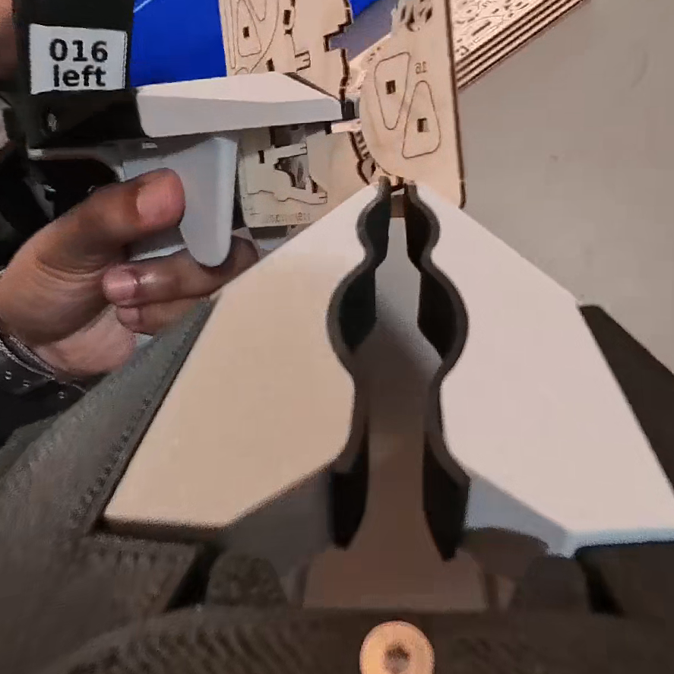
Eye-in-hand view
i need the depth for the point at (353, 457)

3.0 inches

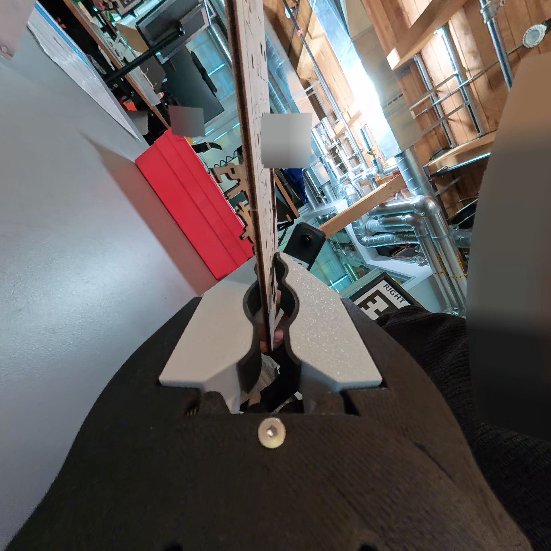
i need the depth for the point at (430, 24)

79.1 inches

